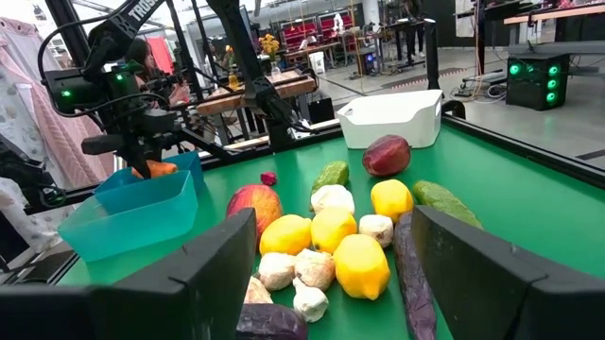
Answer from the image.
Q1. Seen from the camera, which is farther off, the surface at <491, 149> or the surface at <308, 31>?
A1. surface at <308, 31>

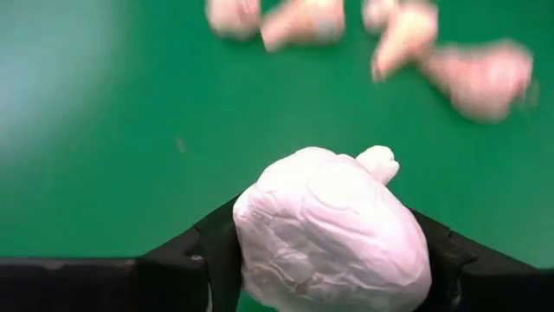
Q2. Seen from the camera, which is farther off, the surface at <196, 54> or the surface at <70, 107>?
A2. surface at <196, 54>

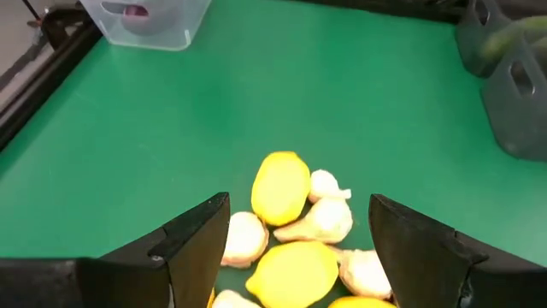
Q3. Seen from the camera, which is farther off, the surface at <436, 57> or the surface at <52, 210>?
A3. surface at <436, 57>

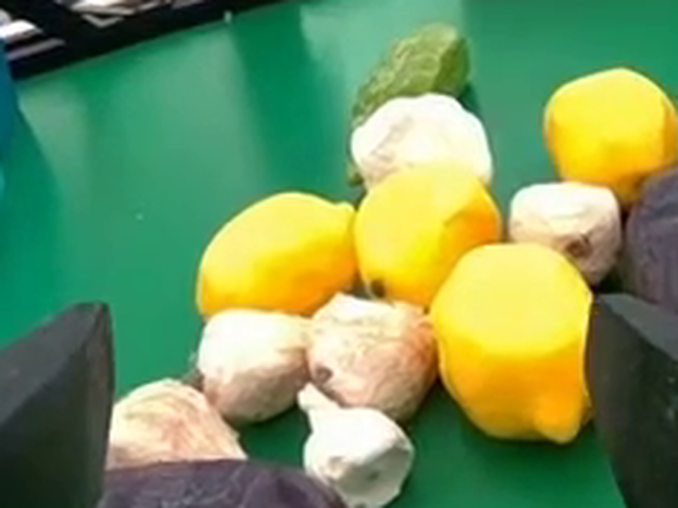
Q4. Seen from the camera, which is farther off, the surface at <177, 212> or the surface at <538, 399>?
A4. surface at <177, 212>

